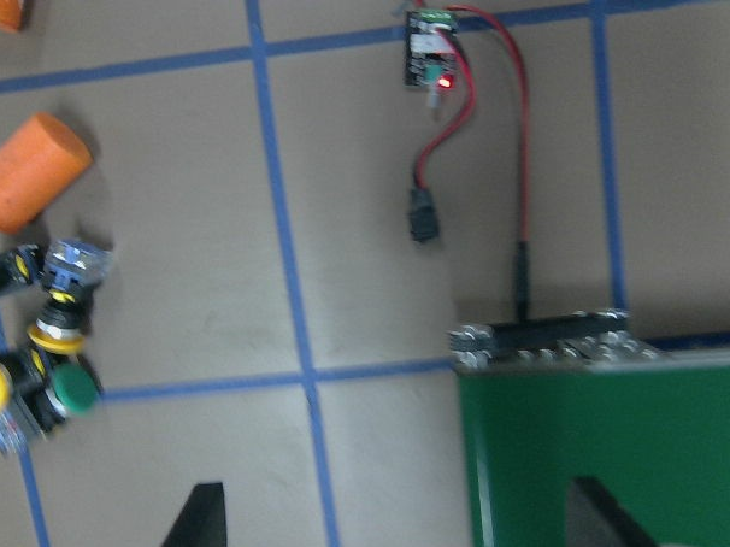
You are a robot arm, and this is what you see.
A person stands in front of the camera, facing it. Which of their hands, right or left, is nearer to the green button at (75, 388)?
a. left
b. right
b. right
To drag the green button at (75, 388) away from the centre of the photo, which way should it be pulled, right or left?
a. right
b. left
b. left
Which direction, left or right, would the orange cylinder at (43, 157) travel in this view if relocated farther from the gripper on the same side?
a. left
b. right
a. left
